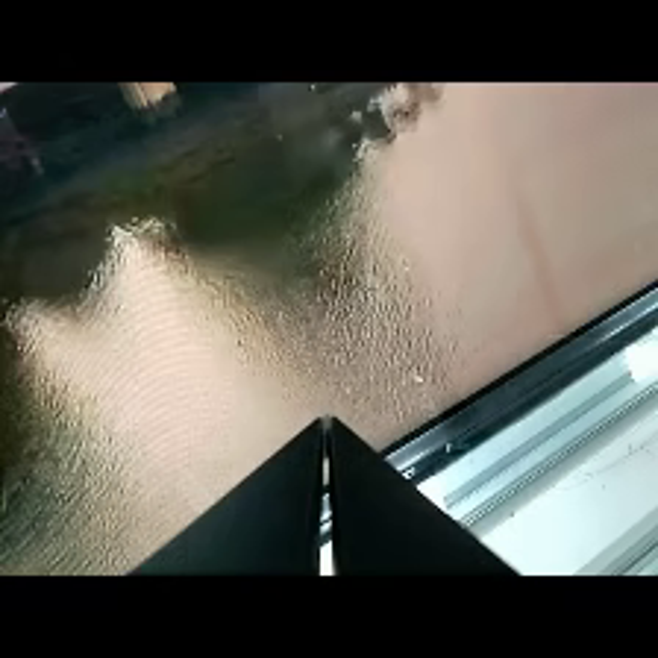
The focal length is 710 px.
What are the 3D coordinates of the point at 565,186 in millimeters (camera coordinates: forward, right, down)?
(407, 149, -89)

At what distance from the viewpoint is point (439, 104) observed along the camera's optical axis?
36.9cm

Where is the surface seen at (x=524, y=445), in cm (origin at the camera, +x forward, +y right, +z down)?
(40.8, 12.6, 6.1)

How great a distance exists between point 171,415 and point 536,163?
0.24 metres

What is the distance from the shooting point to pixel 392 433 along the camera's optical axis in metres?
0.37

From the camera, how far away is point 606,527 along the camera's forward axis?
17.24 inches

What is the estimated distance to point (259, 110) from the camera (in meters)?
0.33

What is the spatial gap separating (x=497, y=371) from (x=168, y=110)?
0.732 feet

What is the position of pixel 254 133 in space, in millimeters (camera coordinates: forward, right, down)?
(330, -25, -97)

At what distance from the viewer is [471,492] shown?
39.5 centimetres

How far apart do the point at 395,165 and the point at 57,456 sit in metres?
0.21

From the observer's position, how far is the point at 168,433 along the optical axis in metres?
0.32

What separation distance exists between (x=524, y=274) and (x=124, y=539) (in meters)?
0.26

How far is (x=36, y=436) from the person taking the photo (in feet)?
0.99

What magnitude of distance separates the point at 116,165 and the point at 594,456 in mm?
322

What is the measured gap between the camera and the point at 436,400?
1.252 feet

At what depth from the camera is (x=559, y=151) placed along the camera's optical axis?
0.40 metres

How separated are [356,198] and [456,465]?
0.16 metres
